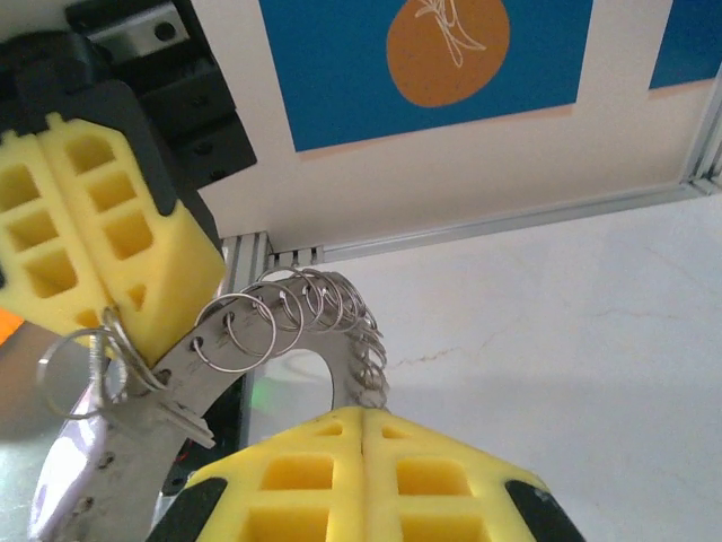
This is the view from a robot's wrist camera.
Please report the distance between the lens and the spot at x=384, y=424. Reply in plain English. About 8.3 cm.
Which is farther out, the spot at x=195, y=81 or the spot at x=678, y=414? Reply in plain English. I'd go with the spot at x=678, y=414.
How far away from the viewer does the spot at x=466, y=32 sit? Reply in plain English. That's 56.3 cm.
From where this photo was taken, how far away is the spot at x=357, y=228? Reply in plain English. I'd estimate 74.2 cm.
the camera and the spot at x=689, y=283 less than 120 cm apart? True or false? true
